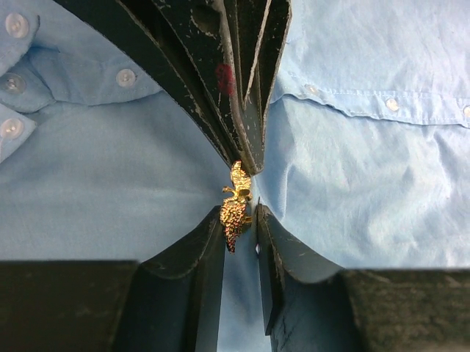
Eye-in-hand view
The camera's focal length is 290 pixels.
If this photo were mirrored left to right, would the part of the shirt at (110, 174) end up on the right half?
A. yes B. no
A. yes

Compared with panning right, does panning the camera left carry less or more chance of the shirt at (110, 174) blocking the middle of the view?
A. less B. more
B. more

